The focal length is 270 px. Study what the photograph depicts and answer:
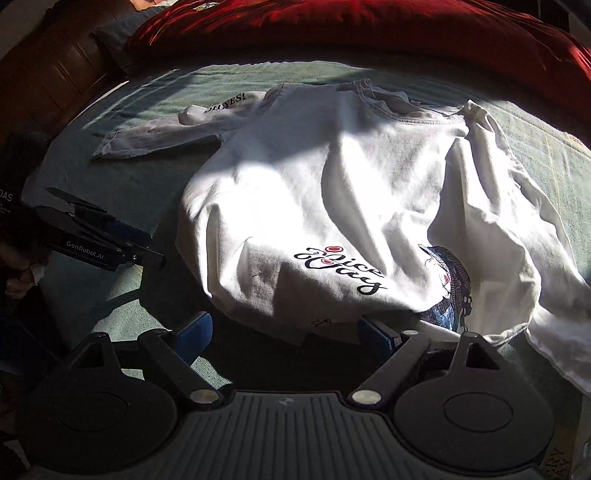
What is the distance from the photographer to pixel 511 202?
0.751 ft

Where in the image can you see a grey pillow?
(118, 44)

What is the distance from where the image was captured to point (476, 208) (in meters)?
0.189

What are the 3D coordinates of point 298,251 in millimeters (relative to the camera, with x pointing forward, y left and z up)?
(198, -9, 2)

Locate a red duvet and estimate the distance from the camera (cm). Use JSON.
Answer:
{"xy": [369, 33], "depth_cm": 41.7}

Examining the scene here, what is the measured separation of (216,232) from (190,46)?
2.792 ft

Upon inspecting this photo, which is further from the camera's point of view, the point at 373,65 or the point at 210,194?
the point at 373,65

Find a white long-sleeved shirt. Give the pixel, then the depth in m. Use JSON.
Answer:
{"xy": [332, 192], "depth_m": 0.272}

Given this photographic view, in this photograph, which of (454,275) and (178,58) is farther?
(178,58)

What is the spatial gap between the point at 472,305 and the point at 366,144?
219 millimetres

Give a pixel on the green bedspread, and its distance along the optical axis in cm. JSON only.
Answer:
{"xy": [122, 188], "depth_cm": 40.5}

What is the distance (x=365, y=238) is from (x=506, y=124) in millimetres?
336

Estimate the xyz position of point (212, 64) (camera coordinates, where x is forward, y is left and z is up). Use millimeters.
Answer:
(609, 199, 520)

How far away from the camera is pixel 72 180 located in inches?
19.62

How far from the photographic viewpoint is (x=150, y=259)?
0.232m

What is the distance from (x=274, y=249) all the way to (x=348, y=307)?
7.1 cm

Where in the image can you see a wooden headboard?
[55, 74]

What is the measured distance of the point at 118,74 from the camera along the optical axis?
3.150ft

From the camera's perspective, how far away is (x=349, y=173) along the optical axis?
0.282 meters

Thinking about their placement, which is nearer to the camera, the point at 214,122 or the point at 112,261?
the point at 112,261

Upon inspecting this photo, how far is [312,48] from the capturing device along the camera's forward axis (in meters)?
0.510

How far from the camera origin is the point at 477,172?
0.783 ft
